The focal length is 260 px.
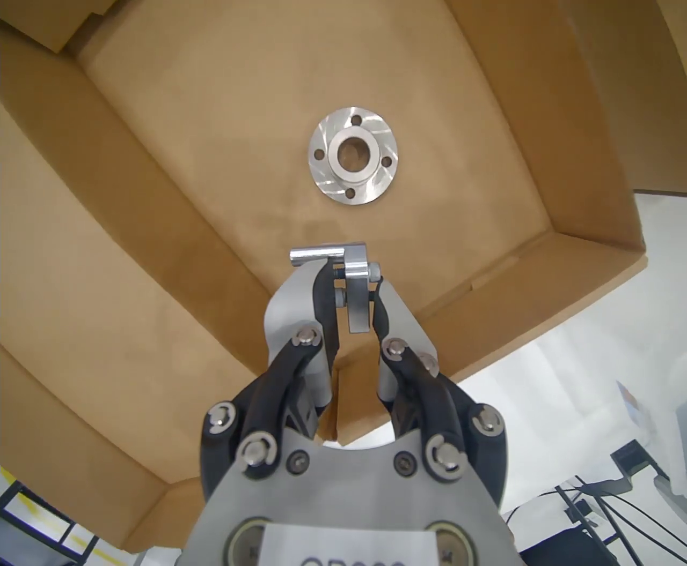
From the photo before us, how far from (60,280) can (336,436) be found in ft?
0.632

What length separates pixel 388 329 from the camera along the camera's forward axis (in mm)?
101

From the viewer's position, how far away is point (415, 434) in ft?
0.216

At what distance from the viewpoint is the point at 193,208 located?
0.169m

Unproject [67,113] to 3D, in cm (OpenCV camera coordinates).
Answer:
(-14.5, -9.1, 12.2)

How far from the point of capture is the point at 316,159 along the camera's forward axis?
6.35 inches

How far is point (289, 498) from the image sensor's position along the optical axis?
54 mm

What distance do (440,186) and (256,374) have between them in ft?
0.551

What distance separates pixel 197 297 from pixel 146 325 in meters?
0.037

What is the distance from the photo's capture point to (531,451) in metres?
0.269

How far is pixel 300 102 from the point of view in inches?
6.14

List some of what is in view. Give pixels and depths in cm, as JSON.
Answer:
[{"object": "pin", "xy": [356, 278], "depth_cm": 12.8}, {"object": "round silver flange", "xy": [353, 157], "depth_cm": 16.7}]

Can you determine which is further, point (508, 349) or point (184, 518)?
point (184, 518)

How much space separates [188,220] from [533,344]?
0.950 ft

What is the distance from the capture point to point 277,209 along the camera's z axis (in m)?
0.178

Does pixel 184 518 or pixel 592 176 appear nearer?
pixel 592 176

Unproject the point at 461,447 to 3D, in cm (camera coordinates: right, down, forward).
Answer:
(2.9, 4.0, 6.1)
